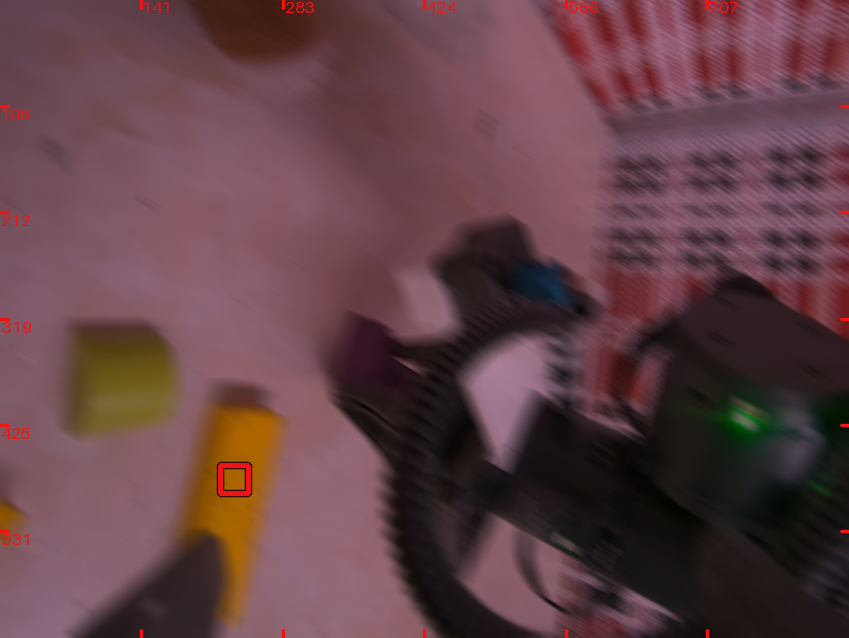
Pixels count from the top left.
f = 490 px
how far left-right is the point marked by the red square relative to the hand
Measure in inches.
Left 4.0 inches.
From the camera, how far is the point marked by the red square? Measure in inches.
8.7 inches.
